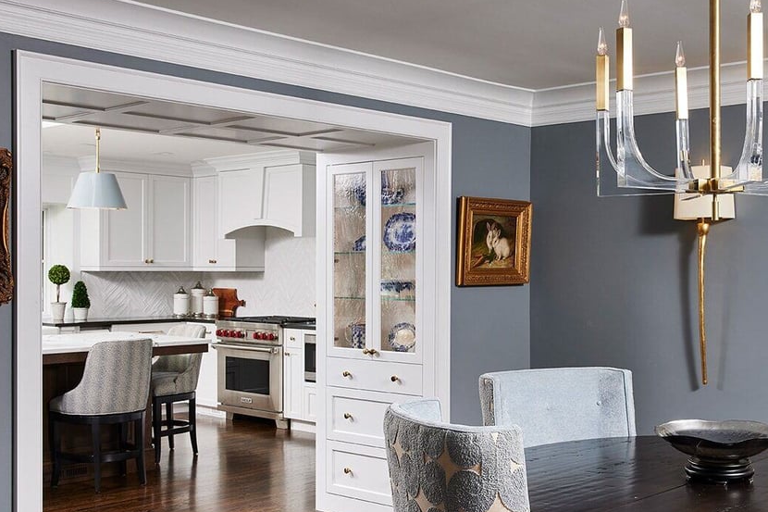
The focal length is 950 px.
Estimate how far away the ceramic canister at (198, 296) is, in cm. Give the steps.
Edge pixels: (198, 281), (198, 315)
Actual span ≈ 33.5 cm
Span in the image = 315 - 281 = 34 px
Depth = focal length × actual span / span in the image = 950 × 33.5 / 34 = 936.0 cm
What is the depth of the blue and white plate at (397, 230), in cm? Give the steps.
Edge pixels: (400, 212), (400, 252)
Actual span ≈ 20.8 cm
Span in the image = 252 - 212 = 40 px
Depth = focal length × actual span / span in the image = 950 × 20.8 / 40 = 494.0 cm
